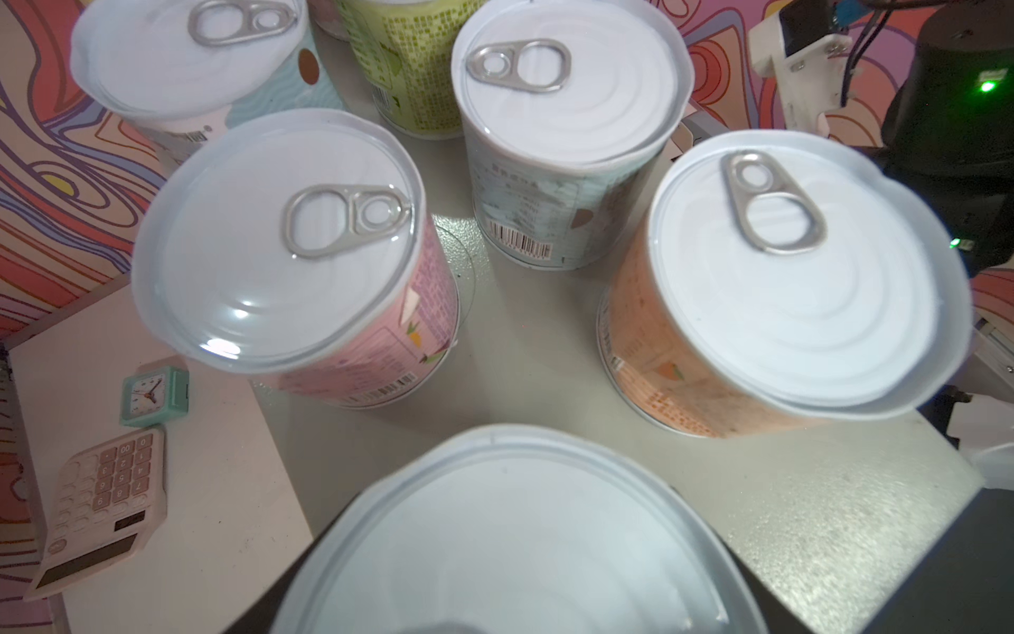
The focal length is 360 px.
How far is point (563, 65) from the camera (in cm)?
11.5
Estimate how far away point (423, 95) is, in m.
0.16
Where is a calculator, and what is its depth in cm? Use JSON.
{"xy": [107, 513], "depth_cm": 41.9}
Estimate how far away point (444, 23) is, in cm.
13.4
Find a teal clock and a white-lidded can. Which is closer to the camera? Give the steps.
Teal clock: pixel (156, 392), depth ≈ 46.6 cm
White-lidded can: pixel (572, 75), depth ≈ 11.4 cm
Comparison: 11.4 < 46.6
Answer: white-lidded can
